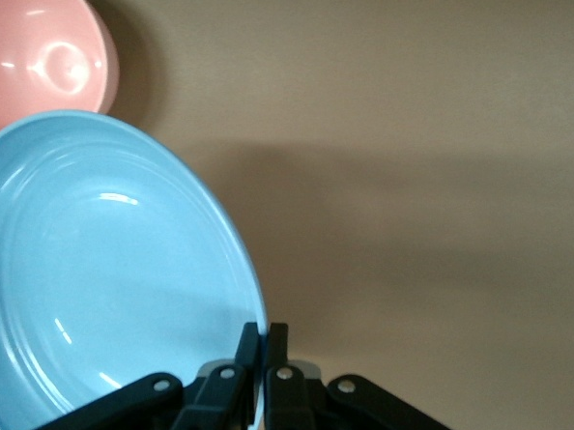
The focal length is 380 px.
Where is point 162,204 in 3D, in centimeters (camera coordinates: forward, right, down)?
(16.8, -5.6, -0.5)

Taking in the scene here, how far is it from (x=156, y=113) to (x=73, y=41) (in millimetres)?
86

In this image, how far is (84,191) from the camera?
178 mm

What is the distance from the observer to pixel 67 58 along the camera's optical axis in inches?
12.50

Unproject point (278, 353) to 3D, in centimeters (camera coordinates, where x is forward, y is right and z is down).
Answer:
(13.4, -0.3, 4.9)

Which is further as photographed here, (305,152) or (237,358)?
(305,152)

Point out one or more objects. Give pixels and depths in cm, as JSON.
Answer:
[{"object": "light blue plate", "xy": [98, 276], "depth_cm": 18.8}]

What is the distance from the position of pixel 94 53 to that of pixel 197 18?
0.299 feet

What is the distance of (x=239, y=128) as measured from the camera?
330mm

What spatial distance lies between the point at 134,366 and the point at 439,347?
29.6 centimetres

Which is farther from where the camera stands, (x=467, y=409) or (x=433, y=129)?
(x=467, y=409)

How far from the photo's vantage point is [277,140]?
12.98 inches

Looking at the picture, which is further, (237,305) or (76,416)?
(237,305)

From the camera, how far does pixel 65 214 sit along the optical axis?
0.184m

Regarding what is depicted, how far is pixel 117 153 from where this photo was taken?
16.5cm

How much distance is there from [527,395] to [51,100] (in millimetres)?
536

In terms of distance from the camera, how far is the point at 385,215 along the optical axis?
0.339 meters

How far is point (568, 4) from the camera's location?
0.935 feet
